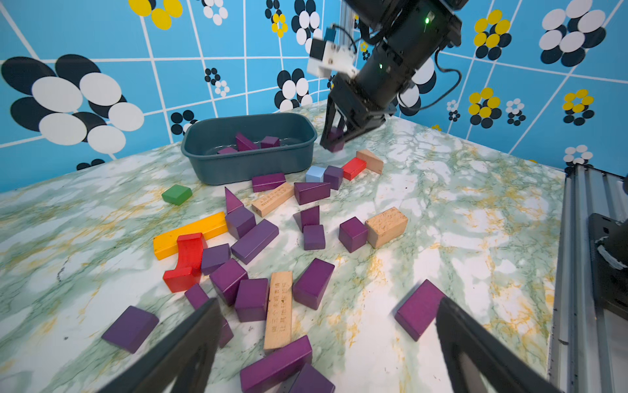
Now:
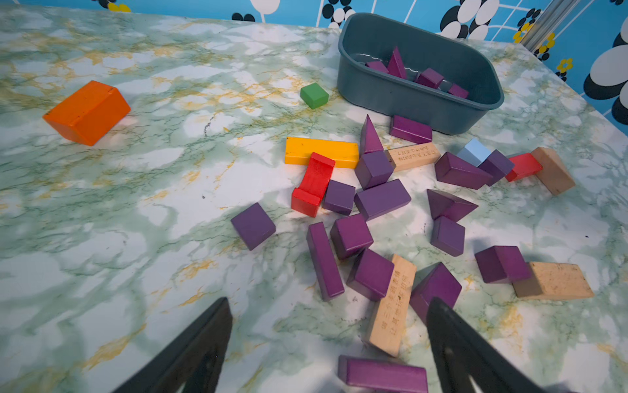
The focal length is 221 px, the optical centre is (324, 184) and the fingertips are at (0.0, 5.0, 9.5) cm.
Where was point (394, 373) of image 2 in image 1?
[281, 355]
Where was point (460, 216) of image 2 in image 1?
[317, 219]
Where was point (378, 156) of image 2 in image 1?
[239, 211]
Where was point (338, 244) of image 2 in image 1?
[222, 295]
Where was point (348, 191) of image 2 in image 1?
[223, 249]
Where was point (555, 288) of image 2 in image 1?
[384, 227]
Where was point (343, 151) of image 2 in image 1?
[212, 222]
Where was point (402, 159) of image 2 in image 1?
[264, 204]
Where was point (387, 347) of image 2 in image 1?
[279, 343]
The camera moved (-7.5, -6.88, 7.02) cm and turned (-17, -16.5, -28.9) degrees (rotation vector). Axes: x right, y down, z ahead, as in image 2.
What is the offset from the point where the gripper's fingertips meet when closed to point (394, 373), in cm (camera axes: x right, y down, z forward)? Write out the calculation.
In image 1: (281, 355)
Lens distortion: small
Corrected for the turn = (281, 355) rotated by (17, 16.5, 28.9) degrees = (296, 246)
Shift in y = 246 - 373 = -127 px
Pixels from centre = 246 - 184 = 62 px
Depth = (focal length · move down - pixels from centre · move ahead) / shift = (221 · (-6.88) - 62 · 7.02) / (-127) = (-1520.48 - 435.24) / (-127) = -1955.72 / (-127) = 15.4 cm
Right of the camera ≈ 4.9 cm
Down from the camera ≈ 12.4 cm
Offset = (right, down, depth) - fingertips = (4.9, 12.4, 15.4) - (0.0, 5.0, 9.5) = (4.9, 7.4, 5.9) cm
Between the fingers? no
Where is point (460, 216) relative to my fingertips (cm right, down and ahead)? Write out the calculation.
In image 1: (317, 219)
Lens distortion: small
Corrected for the turn = (317, 219) rotated by (17, 16.5, 28.9) degrees = (380, 164)
Shift in x = 380 - 460 = -80 px
Pixels from centre = 380 - 324 = 56 px
Depth = (focal length · move right - pixels from centre · move ahead) / shift = (221 · (-7.5) - 56 · 7.02) / (-80) = (-1657.5 - 393.12) / (-80) = -2050.62 / (-80) = 25.6 cm
Right of the camera ≈ 15.7 cm
Down from the camera ≈ 3.5 cm
Offset = (right, down, depth) - fingertips = (15.7, 3.5, 25.6) - (0.0, 5.0, 9.5) = (15.7, -1.5, 16.1) cm
Between the fingers? no
